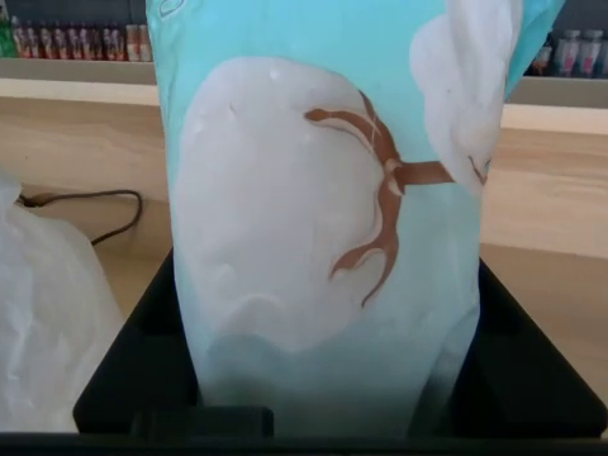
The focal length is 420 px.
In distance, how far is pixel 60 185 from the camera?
0.579 metres

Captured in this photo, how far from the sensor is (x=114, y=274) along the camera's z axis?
43.9 centimetres

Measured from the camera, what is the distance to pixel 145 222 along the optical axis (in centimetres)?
52.9

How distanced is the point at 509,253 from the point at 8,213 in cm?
46.5

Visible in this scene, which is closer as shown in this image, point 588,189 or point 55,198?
point 588,189

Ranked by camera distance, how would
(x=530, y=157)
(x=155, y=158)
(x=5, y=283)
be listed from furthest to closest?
1. (x=155, y=158)
2. (x=530, y=157)
3. (x=5, y=283)

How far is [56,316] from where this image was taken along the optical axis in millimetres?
192

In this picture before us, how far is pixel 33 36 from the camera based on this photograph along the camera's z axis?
1.757 m

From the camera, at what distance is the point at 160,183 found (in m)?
0.540

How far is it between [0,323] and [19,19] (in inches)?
86.18

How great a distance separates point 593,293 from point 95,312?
1.483 feet

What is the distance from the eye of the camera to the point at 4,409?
0.558 ft

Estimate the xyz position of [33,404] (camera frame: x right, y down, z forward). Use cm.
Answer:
(-12.1, 7.9, 17.9)

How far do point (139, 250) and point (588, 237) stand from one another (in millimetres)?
487

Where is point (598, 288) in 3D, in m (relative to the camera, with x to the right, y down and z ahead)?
(0.298, 0.061, 0.435)

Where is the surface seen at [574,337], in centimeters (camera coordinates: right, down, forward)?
(23.5, 9.6, 37.3)

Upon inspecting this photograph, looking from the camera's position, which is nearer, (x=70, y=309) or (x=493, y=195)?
(x=70, y=309)

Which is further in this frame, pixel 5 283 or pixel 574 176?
pixel 574 176

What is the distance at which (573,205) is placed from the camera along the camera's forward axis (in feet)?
1.406

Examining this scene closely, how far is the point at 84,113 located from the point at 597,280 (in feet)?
2.010

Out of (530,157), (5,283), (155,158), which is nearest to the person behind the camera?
(5,283)

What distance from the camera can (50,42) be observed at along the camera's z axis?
180.1cm

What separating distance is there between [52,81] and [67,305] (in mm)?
288
